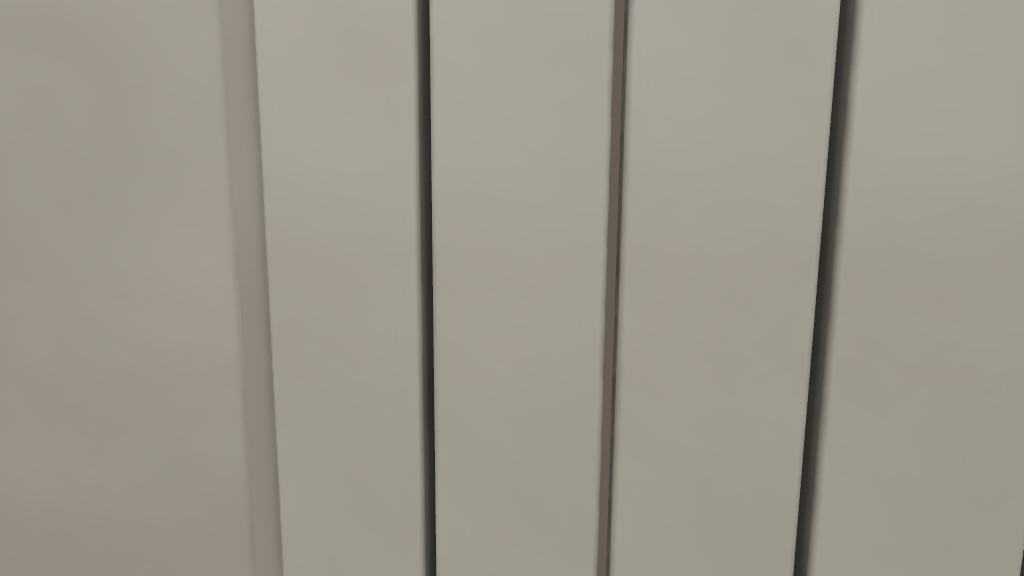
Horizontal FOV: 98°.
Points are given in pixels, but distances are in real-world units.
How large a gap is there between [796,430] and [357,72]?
1.239ft

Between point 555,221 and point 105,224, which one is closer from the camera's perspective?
point 555,221

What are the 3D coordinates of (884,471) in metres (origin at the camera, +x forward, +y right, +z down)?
(0.282, 0.236, 0.116)

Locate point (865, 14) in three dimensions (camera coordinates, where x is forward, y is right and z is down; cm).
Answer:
(25.8, 20.5, -15.8)

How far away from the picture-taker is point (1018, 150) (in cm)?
25.3

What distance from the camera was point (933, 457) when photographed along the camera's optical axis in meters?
0.277

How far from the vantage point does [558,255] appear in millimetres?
299

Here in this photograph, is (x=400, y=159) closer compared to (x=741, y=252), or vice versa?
(x=741, y=252)

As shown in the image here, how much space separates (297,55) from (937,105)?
0.404m

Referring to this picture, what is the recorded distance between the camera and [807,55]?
0.867 ft

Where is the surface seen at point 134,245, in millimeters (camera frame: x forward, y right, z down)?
(366, -311, -35)

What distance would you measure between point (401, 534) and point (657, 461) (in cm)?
20.0

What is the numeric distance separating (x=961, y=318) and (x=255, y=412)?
1.616ft

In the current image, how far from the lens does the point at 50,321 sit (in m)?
0.387

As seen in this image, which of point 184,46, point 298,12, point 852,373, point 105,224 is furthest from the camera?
point 105,224

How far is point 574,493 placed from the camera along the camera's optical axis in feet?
1.035

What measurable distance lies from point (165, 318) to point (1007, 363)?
59.2 centimetres

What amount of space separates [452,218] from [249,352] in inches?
7.91

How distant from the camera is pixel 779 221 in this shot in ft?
0.906

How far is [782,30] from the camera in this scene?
0.265m

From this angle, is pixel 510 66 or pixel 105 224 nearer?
pixel 510 66

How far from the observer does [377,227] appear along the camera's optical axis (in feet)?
1.039

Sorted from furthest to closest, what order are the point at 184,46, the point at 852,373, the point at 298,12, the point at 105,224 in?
the point at 105,224
the point at 184,46
the point at 298,12
the point at 852,373
